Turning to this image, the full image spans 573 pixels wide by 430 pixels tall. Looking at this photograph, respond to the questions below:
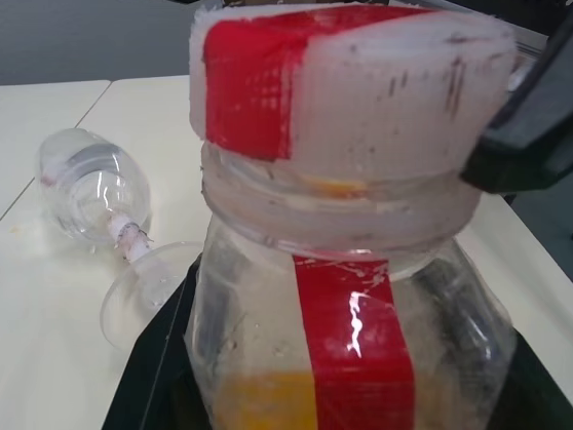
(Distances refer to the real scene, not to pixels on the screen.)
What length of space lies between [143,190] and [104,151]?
43 millimetres

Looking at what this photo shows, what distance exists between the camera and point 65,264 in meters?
0.28

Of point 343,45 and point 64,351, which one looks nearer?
point 343,45

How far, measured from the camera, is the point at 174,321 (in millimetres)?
69

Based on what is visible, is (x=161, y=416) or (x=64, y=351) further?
(x=64, y=351)

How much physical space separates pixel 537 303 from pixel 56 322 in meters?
0.29

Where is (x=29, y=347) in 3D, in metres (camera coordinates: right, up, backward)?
(-0.147, -0.076, -0.227)

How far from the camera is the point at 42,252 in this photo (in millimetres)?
285

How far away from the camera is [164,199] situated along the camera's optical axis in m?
0.32

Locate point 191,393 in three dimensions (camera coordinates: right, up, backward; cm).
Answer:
(-1.5, -2.8, -6.2)

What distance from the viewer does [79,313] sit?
24.4 centimetres

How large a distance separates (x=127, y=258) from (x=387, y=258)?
24.1cm

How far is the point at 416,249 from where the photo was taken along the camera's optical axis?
6.1 centimetres

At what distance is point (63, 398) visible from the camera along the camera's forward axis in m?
0.20

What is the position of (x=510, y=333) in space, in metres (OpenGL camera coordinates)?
(0.038, -0.020, -0.068)

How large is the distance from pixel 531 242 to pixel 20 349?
1.092ft

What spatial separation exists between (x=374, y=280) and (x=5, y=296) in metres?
0.28

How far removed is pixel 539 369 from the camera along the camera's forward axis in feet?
0.21

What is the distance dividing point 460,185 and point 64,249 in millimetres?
292

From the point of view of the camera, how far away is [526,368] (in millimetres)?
64
